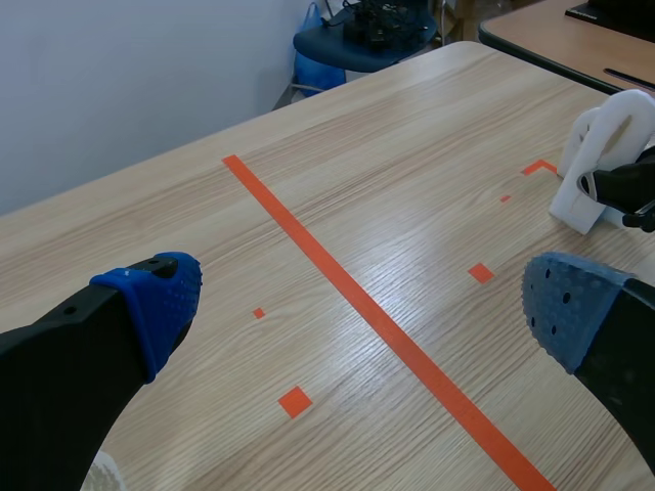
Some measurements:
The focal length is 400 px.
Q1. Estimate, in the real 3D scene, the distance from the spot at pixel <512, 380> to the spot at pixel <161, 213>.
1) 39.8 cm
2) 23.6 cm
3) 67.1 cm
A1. 1)

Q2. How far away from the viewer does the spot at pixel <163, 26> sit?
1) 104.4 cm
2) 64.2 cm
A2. 1)

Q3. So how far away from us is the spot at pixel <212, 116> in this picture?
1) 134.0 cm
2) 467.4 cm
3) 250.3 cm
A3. 1)

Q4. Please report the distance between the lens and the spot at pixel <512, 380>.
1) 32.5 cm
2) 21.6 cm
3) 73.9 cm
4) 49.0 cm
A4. 1)

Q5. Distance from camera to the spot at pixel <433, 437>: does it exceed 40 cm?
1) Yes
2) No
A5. 2)

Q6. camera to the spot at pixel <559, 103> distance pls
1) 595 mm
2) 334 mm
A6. 1)

